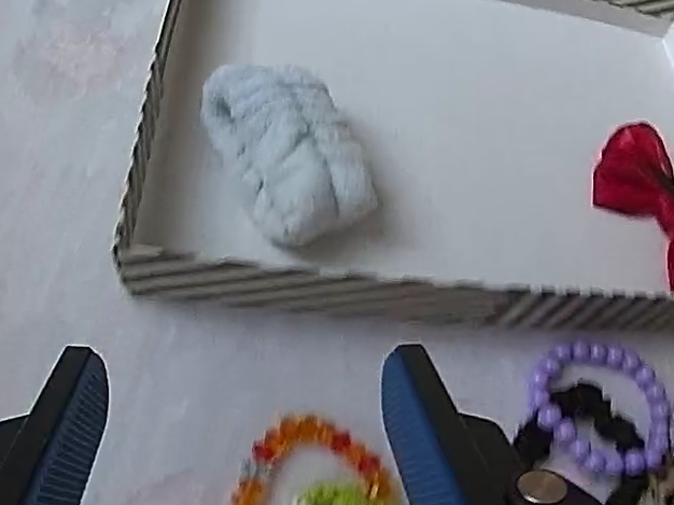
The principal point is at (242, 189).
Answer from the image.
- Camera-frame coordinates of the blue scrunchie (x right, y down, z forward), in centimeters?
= [1.8, -0.8, 25.8]
